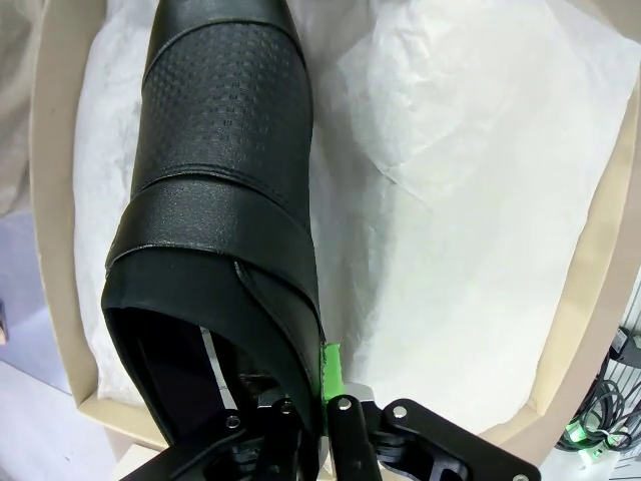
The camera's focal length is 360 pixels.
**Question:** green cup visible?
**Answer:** no

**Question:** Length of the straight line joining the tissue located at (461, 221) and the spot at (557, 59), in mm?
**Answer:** Close to 123 millimetres.

